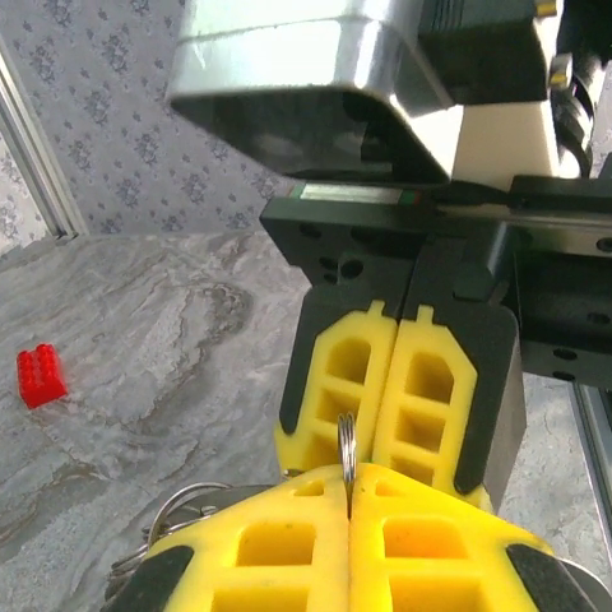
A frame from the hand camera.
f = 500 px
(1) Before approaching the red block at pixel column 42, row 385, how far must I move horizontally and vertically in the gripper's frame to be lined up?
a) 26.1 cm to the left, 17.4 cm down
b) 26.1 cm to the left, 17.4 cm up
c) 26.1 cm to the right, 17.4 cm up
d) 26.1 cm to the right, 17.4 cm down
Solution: a
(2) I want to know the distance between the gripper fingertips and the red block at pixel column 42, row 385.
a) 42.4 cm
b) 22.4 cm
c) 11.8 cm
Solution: a
